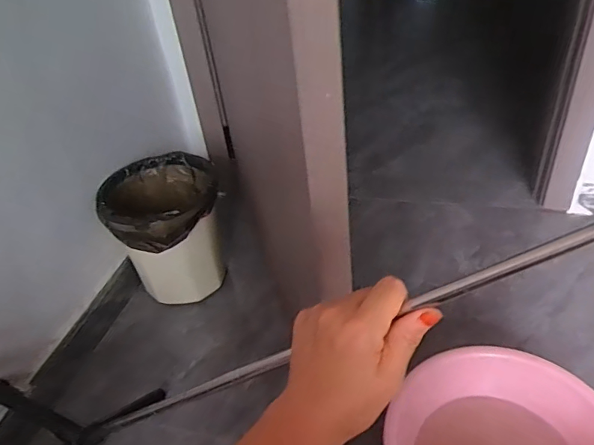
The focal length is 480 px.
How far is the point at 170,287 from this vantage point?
118.1cm

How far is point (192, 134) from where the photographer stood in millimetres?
1464

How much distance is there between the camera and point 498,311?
40.34 inches

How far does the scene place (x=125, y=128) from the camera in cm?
118.1

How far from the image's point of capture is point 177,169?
1.230 metres

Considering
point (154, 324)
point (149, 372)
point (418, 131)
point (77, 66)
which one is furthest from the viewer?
point (418, 131)

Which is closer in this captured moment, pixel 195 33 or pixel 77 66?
pixel 77 66

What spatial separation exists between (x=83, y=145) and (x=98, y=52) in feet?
0.665

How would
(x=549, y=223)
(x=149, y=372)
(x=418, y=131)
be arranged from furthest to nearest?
(x=418, y=131)
(x=549, y=223)
(x=149, y=372)

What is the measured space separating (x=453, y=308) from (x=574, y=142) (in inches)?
22.79

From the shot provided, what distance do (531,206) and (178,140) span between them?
3.484 ft

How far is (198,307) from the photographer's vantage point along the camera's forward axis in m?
1.167

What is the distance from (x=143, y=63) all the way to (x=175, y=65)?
155mm

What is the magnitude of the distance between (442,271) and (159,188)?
70.9cm

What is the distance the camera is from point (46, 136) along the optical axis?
0.906m

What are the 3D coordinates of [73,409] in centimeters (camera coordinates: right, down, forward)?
(-46.5, 38.9, 100.0)

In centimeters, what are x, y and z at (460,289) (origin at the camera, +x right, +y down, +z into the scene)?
(9.9, 4.0, 28.7)

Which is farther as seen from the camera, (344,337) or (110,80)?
(110,80)

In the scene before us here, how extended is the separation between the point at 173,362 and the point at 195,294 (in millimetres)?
203

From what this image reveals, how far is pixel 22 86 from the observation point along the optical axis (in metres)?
0.748

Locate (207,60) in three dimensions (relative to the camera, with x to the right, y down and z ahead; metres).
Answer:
(-0.260, -0.468, 1.409)

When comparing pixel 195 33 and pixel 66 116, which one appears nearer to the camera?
pixel 66 116

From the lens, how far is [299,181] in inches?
52.72
